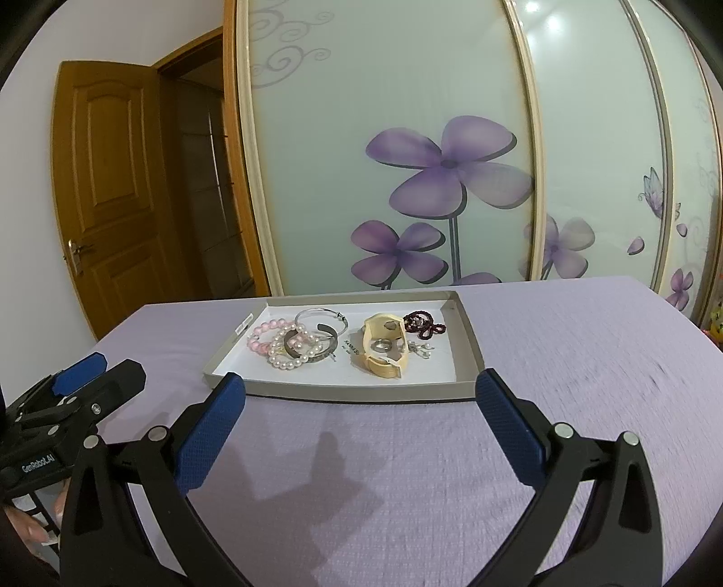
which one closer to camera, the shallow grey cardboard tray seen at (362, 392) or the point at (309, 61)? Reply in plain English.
Going with the shallow grey cardboard tray seen at (362, 392).
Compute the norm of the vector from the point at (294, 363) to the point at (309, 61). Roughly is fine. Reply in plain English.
30 inches or so.
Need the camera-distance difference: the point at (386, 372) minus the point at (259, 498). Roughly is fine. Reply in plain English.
Close to 4 inches.
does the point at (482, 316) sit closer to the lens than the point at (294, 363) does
No.
